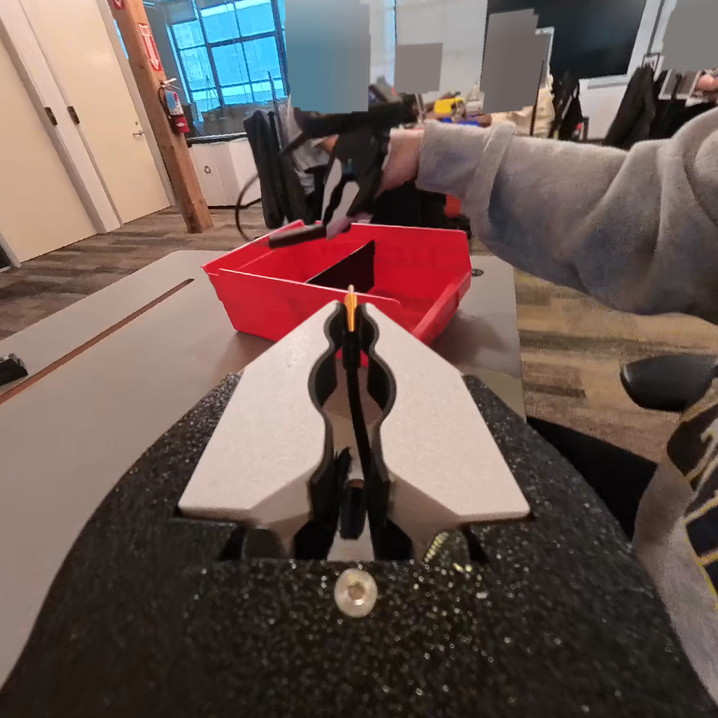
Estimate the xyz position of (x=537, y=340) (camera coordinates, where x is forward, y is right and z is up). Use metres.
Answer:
(1.631, 0.800, 0.086)

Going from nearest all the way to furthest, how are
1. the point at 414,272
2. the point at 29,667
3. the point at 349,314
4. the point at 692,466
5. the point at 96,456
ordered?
the point at 29,667 → the point at 349,314 → the point at 692,466 → the point at 96,456 → the point at 414,272

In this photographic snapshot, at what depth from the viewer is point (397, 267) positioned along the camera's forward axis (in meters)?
0.55

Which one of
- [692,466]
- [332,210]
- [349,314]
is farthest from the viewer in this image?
[332,210]

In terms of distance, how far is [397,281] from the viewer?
55.7cm

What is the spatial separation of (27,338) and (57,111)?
4.37 meters

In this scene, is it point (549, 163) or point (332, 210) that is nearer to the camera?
point (549, 163)

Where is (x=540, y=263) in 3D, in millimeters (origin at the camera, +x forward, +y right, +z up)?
(401, 202, 107)

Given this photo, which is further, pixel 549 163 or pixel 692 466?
pixel 549 163

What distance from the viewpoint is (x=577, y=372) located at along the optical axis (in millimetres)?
1434

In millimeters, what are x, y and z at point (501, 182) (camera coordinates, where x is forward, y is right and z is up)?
(379, 152, 189)

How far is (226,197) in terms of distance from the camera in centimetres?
434.5

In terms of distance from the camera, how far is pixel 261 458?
0.07 m

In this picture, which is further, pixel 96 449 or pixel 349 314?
pixel 96 449

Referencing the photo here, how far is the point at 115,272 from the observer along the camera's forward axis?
2855 millimetres

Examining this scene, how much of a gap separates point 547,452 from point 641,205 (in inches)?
14.16

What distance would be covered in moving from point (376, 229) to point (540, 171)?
0.23 meters

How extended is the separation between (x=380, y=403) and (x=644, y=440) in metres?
1.38

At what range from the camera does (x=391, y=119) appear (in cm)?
37.6

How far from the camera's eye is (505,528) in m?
0.06

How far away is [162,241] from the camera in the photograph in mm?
3452

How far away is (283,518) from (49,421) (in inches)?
18.17

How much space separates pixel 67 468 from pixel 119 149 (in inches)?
200.99
